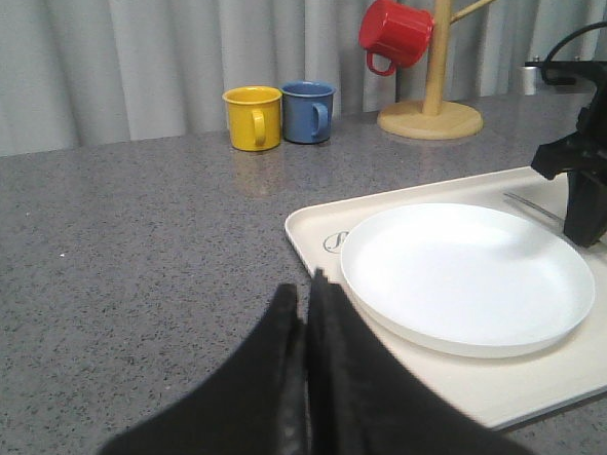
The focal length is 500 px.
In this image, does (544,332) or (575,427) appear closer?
(575,427)

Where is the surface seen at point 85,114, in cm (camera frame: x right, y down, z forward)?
(-29.4, -15.3, 68.4)

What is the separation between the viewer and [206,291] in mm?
398

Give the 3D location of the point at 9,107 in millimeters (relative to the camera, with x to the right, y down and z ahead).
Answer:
(-366, -150, 634)

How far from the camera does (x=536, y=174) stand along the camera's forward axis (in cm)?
55.5

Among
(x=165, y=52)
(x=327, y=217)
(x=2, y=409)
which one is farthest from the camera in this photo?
(x=165, y=52)

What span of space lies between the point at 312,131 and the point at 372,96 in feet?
0.600

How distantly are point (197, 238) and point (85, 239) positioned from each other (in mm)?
103

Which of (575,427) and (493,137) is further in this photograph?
(493,137)

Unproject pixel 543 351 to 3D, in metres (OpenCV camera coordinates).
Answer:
(0.155, 0.080, 0.330)

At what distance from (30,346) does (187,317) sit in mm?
103

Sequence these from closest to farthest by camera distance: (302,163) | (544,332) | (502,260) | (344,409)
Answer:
(344,409), (544,332), (502,260), (302,163)

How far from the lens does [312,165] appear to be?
0.613 m

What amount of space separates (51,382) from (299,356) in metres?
0.281

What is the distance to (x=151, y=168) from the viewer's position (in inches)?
24.38

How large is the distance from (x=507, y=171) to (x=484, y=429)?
0.530 meters

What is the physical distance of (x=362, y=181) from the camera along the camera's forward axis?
1.872 ft

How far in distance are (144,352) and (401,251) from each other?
21.9 cm

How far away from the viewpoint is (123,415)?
29.8 cm

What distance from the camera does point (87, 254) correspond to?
45.1 centimetres

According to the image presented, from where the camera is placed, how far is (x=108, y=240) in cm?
47.0

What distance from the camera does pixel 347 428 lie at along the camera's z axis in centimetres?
6.7

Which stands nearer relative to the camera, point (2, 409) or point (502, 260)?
point (2, 409)
